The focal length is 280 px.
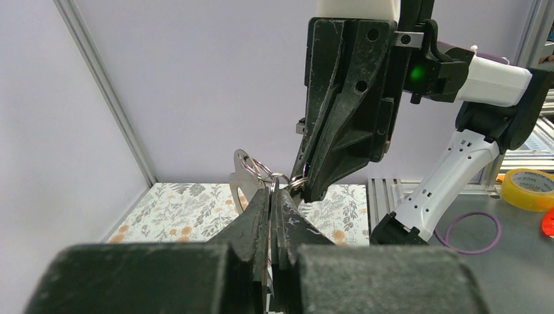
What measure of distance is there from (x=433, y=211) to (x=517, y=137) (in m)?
0.168

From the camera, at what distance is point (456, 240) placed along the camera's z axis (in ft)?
1.993

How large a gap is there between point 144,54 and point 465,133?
757mm

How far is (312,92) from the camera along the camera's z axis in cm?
19.0

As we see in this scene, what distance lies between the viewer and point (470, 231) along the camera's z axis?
2.031ft

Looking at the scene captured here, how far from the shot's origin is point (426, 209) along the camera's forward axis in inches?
18.21

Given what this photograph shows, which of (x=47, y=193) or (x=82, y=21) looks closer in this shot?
(x=47, y=193)

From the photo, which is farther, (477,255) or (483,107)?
(477,255)

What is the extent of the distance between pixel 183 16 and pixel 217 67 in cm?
13.9

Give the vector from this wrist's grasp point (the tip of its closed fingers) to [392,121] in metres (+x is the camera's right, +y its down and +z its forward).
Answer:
(0.088, -0.047, 0.059)

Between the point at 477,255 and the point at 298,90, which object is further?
the point at 298,90

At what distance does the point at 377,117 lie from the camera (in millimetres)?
203

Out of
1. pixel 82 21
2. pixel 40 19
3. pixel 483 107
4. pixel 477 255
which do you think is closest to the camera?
pixel 483 107

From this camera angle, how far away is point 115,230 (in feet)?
2.654

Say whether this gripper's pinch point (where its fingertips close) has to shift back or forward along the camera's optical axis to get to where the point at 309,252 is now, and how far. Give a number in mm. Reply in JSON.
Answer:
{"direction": "back", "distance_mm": 116}

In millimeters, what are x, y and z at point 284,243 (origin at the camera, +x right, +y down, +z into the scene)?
(2, 23, 78)

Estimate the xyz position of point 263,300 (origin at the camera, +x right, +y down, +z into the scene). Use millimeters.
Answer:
(-3, 32, 63)

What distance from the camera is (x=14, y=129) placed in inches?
23.32

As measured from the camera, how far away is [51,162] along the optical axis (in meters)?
0.667

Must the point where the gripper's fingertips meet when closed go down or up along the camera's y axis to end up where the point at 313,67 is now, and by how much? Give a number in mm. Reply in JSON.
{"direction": "up", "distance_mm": 82}

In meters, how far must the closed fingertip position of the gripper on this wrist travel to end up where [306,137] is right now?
0.050

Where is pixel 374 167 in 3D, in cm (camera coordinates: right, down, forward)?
(27.5, 2.0, 80.7)

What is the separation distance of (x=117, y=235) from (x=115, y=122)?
33.8 cm

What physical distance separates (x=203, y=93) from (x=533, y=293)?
830 millimetres

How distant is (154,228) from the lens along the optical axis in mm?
789

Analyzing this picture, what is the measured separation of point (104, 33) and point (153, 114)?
238 millimetres

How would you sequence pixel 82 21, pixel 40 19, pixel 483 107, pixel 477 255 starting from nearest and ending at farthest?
pixel 483 107, pixel 477 255, pixel 40 19, pixel 82 21
